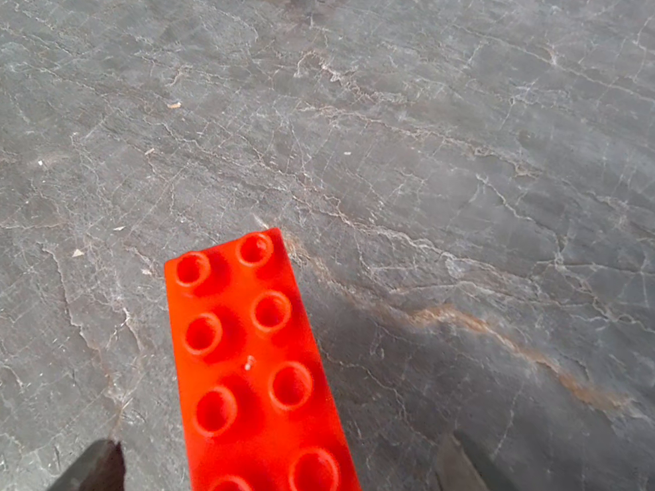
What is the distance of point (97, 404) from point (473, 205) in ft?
0.66

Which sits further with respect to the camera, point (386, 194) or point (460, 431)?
point (386, 194)

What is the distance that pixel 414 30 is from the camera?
321 millimetres

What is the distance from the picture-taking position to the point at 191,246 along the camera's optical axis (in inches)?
8.99

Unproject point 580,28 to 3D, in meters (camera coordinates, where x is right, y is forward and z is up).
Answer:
(0.169, 0.317, 0.138)

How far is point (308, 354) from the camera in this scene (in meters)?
0.10

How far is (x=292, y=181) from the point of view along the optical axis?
250 mm

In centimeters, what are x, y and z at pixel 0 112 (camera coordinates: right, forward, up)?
(-23.0, 28.6, 8.7)

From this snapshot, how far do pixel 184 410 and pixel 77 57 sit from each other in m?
0.32

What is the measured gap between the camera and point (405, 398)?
191mm

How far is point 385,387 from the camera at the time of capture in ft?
0.64

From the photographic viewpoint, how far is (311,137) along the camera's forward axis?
26.8 cm

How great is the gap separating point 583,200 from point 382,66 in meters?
0.14

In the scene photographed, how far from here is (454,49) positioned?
1.013ft

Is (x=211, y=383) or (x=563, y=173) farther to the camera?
(x=563, y=173)

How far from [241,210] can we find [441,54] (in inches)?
6.85

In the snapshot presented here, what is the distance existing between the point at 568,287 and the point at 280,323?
16.7 centimetres

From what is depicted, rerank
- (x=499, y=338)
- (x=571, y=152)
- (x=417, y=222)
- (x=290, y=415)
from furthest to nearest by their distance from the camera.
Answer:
(x=571, y=152) > (x=417, y=222) > (x=499, y=338) > (x=290, y=415)

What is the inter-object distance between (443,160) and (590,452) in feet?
0.47

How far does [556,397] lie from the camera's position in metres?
0.19

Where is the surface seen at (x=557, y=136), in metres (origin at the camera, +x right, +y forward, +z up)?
(0.128, 0.265, 0.058)

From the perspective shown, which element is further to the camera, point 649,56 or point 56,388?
point 649,56

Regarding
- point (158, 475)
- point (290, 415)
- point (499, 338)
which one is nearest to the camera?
point (290, 415)
